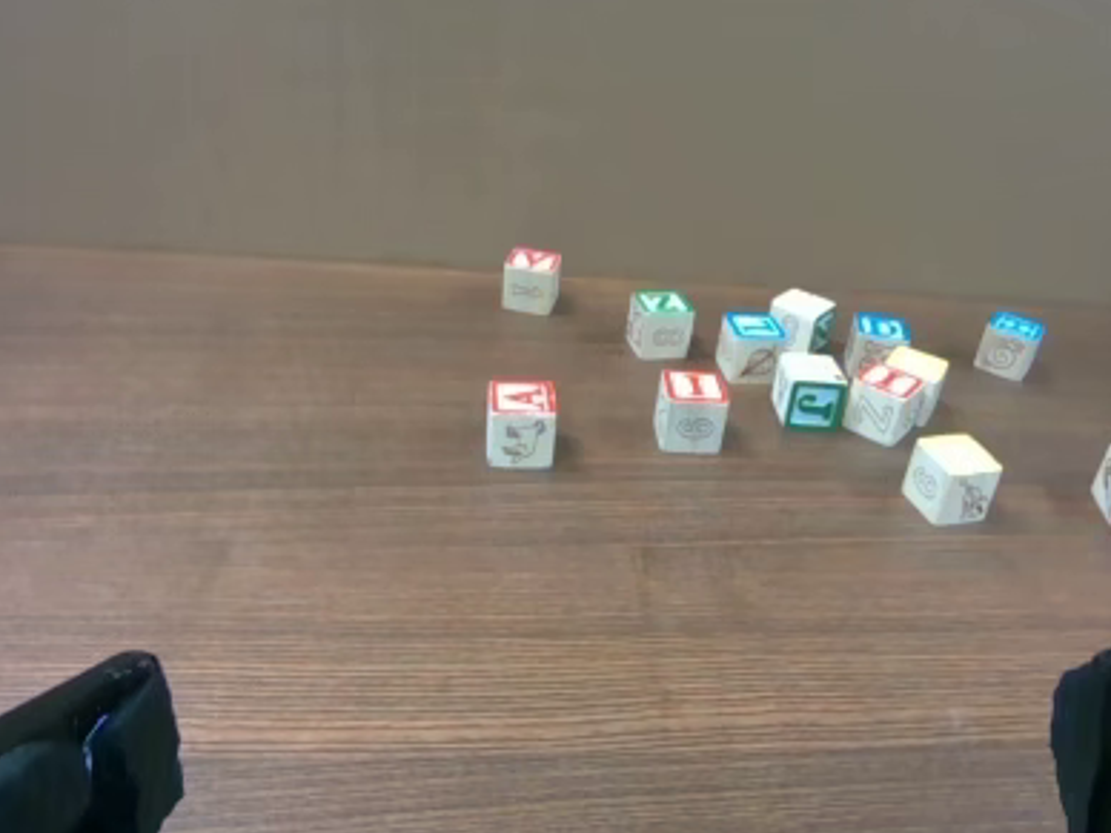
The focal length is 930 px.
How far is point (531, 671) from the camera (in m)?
0.324
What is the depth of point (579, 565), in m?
0.375
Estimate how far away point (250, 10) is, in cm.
52.6
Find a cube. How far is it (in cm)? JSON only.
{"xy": [952, 479], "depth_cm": 41.9}
